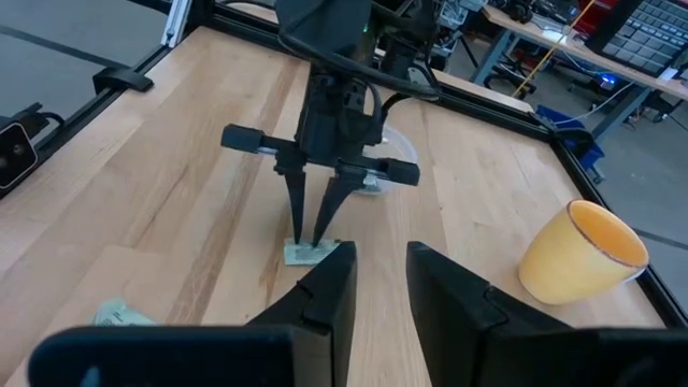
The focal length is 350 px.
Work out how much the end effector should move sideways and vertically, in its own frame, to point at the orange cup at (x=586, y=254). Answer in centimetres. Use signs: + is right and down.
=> (21.9, 11.3)
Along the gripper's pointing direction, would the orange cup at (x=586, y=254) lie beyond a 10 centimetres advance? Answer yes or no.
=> Yes
